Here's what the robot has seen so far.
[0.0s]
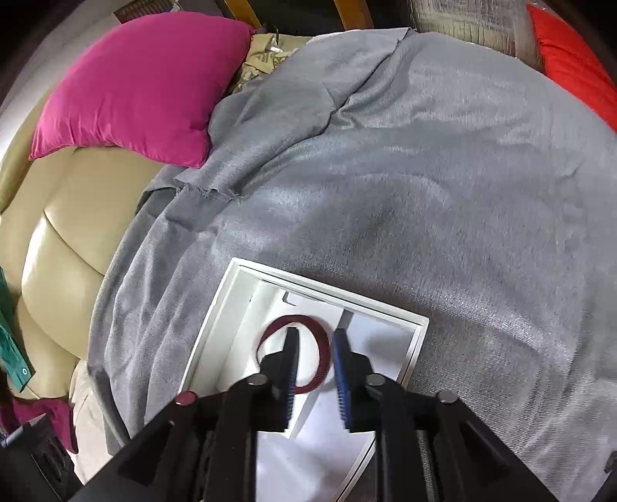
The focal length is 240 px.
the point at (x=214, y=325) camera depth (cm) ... 15.8
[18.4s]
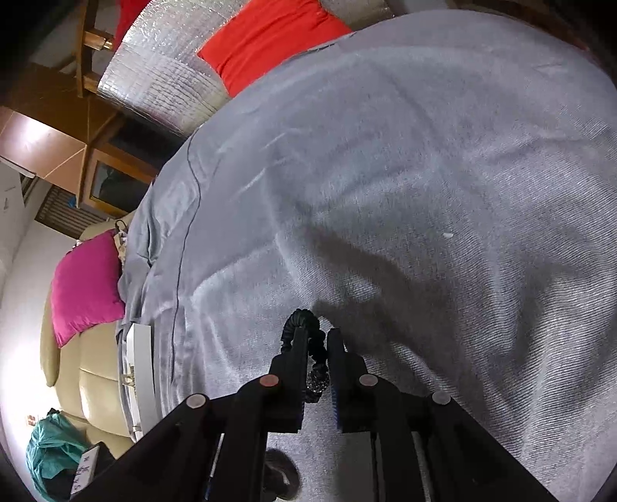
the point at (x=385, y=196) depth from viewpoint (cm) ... 15.3
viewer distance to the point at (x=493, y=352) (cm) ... 8.6
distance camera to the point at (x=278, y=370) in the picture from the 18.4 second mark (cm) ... 9.2
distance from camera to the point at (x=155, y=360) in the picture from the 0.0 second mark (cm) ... 21.4
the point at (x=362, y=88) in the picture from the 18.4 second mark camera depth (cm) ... 21.0
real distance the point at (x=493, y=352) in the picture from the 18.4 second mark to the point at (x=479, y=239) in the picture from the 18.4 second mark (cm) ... 6.1
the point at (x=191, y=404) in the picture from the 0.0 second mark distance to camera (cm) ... 6.3
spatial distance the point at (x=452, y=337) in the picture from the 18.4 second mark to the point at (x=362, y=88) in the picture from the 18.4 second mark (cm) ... 26.9
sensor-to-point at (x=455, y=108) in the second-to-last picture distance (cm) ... 21.7
